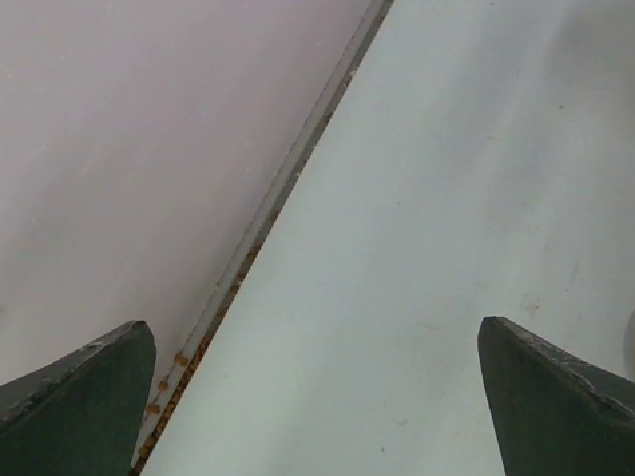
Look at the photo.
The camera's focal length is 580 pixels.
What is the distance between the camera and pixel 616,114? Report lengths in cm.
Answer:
33.3 centimeters
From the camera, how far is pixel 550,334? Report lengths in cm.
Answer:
29.5 centimeters
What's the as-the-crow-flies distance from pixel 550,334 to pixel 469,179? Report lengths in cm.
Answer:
10.4 centimeters
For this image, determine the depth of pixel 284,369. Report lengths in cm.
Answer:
33.6 centimeters
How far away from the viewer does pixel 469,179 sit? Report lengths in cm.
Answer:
34.6 centimeters
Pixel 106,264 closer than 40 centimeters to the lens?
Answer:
Yes
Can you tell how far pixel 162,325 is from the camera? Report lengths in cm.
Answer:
38.5 centimeters
